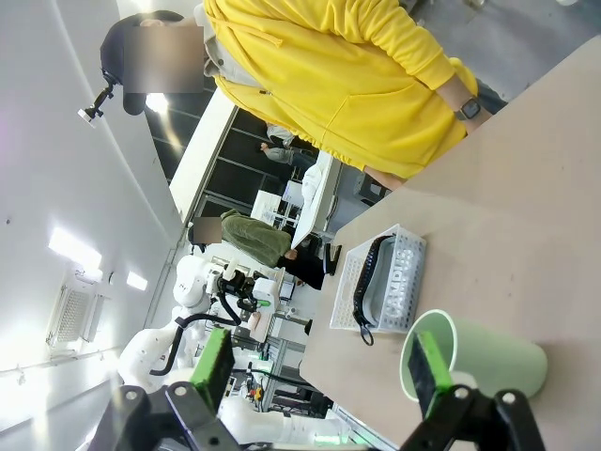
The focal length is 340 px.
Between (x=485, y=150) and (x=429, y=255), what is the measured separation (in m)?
0.26

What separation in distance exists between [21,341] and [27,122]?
208.0cm

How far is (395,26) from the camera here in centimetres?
52.3

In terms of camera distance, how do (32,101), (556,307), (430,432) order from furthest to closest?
(32,101), (556,307), (430,432)

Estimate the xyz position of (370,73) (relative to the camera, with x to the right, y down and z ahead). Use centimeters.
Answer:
(15.5, -33.3, 63.6)

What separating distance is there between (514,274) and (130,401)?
19.22 inches

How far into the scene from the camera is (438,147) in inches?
28.61

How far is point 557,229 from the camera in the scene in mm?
339

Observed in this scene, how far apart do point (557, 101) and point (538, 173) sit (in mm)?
114

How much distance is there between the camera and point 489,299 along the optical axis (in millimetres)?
459

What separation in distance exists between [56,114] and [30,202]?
0.82 meters

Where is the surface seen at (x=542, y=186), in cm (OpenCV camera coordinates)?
(33.8, -6.8, 37.8)

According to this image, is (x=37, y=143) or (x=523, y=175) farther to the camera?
(x=37, y=143)

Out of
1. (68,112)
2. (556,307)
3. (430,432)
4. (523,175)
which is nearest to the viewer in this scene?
(430,432)

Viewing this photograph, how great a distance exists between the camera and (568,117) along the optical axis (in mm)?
330

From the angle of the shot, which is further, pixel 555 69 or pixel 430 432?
pixel 555 69

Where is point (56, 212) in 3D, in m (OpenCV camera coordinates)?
(-2.374, -0.236, 2.839)

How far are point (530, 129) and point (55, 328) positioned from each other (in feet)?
14.09

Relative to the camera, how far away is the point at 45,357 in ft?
9.65

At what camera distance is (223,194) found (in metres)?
5.40

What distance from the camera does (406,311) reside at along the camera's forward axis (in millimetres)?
594

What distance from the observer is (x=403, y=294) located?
1.948ft

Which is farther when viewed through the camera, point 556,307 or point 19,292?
point 19,292
